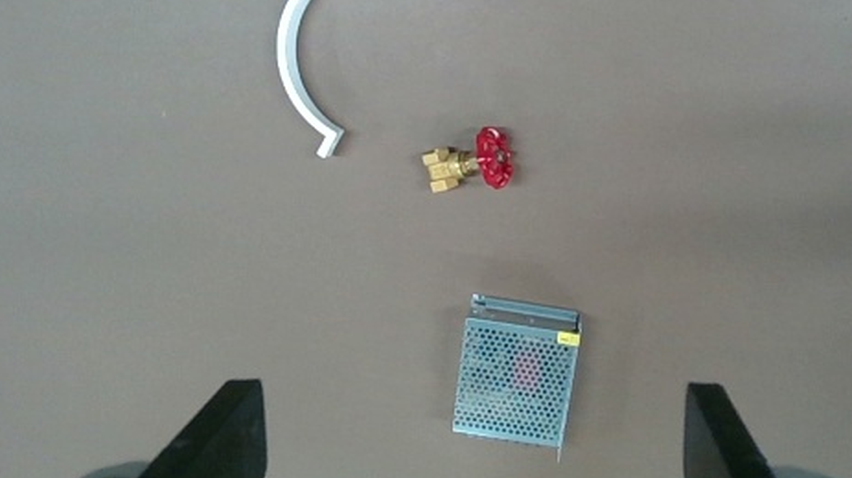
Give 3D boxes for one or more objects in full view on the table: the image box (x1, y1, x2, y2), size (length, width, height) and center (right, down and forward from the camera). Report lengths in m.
1. brass valve: [421, 127, 513, 193], [0.073, 0.048, 0.046], [0.035, -0.067, 0.598] m
2. metal power supply: [453, 294, 581, 454], [0.122, 0.099, 0.038], [0.082, 0.117, 0.650] m

